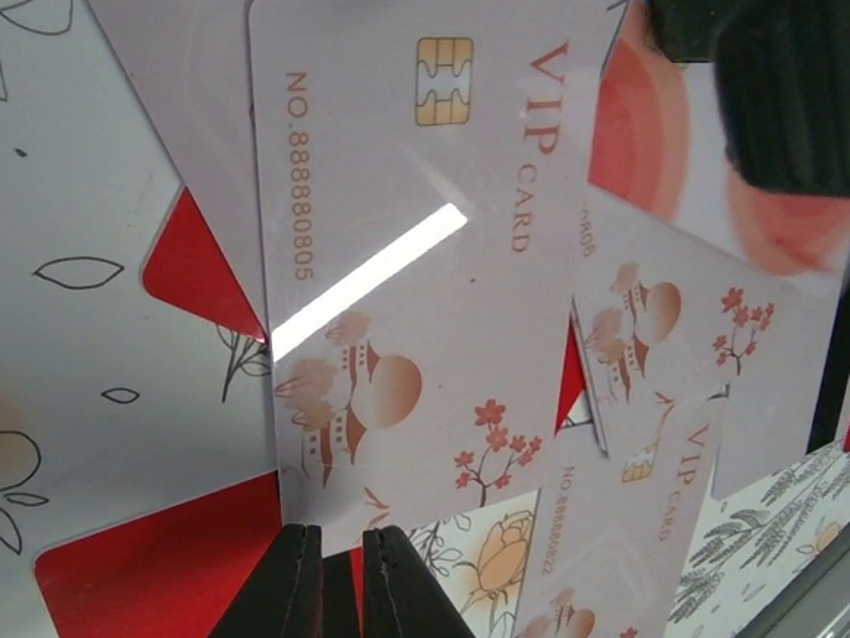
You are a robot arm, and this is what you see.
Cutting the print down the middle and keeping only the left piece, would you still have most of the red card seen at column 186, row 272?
yes
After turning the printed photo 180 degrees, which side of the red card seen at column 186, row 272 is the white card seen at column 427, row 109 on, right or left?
left
